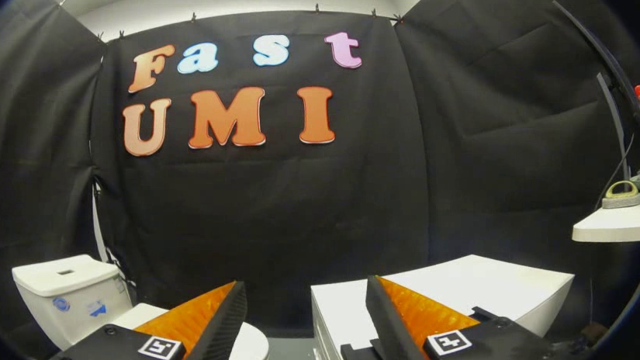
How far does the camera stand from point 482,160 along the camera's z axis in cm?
96.9

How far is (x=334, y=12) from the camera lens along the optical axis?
1.293 metres

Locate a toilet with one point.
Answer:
[74, 295]

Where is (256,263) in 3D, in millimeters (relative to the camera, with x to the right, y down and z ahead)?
(-325, 496, 1222)

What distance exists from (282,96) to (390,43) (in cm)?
77.7

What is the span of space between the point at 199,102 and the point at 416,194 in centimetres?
126.8

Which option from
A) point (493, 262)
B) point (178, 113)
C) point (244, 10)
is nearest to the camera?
point (493, 262)

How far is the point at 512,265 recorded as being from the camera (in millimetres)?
586

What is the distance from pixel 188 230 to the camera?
3.924 feet

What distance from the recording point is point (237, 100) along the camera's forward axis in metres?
1.194

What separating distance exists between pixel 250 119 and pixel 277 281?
3.168ft

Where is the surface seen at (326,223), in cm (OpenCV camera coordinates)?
(3.2, 24.4, 124.2)

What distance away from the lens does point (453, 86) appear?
1054 millimetres

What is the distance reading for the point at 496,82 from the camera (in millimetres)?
822

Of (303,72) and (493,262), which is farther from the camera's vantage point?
(303,72)

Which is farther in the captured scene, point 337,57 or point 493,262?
point 337,57

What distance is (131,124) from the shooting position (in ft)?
3.783

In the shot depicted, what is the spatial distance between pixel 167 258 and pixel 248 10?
190.0cm
